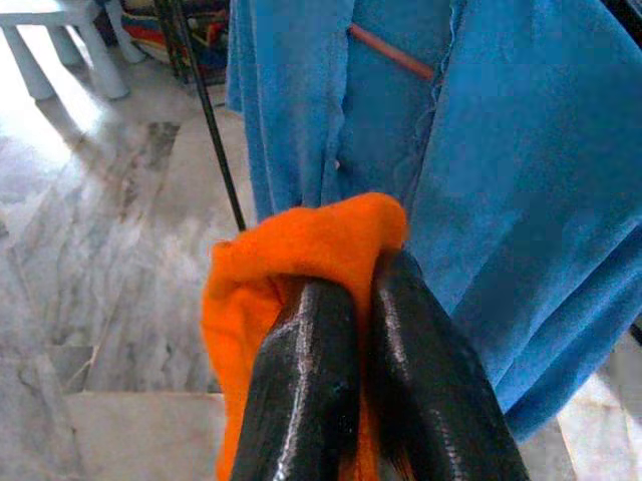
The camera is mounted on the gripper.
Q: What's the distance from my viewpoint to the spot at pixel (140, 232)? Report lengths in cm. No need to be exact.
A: 103
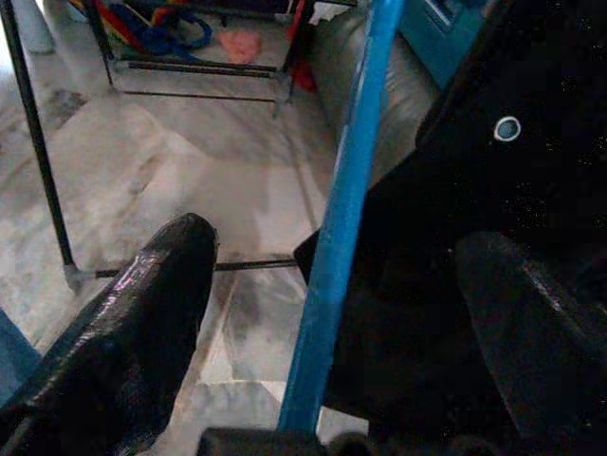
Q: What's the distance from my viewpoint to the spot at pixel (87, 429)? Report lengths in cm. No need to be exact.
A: 6
